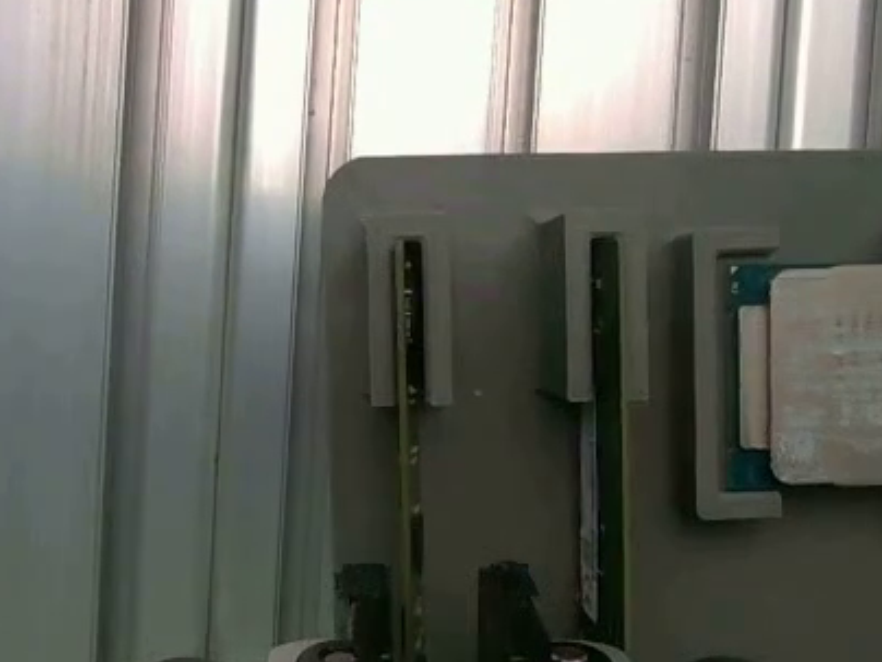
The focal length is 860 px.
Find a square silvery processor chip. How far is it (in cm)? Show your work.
Position in the image: (867, 385)
Edge pixels: (868, 265), (868, 486)
Size in the image = 486 - 265 = 221 px
Real size ≈ 4.4 cm
Depth = focal length * real size / size in the image = 860 * 4.4 / 221 = 17.1 cm
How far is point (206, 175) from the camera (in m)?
0.189
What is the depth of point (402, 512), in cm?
15.8
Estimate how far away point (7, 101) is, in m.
0.187
